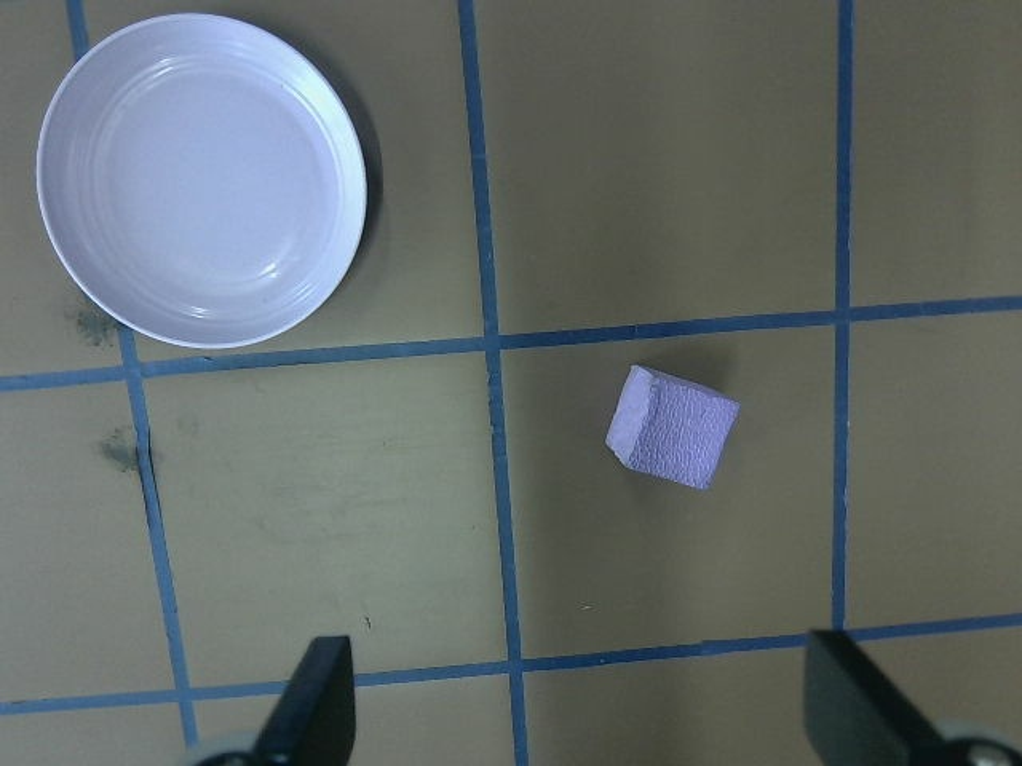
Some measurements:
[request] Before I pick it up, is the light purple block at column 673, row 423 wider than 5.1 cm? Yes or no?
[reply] yes
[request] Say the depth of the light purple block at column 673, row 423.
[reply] about 449 mm
